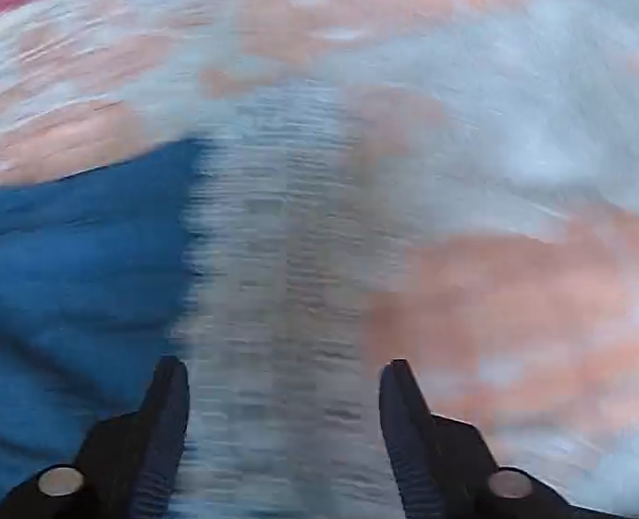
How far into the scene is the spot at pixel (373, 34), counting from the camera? 13 inches
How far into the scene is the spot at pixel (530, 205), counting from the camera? 8 inches
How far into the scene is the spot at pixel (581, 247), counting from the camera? 7 inches
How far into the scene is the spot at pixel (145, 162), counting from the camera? 12 inches
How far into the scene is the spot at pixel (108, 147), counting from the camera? 14 inches
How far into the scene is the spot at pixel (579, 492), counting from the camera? 6 inches
